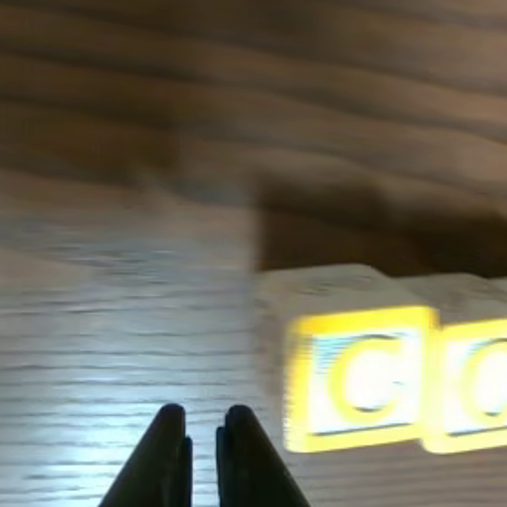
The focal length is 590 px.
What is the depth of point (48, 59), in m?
0.124
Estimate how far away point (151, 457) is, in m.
0.076
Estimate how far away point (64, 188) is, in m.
0.131
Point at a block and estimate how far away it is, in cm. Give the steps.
Pixel: (347, 320)
Edges: (282, 362), (421, 347)
Apparent size = sqrt((421 - 282)**2 + (362 - 347)**2) = 140 px
Actual size ~ 2.9 cm
Depth = focal length * actual size / apparent size = 590 * 2.9 / 140 = 12.2 cm
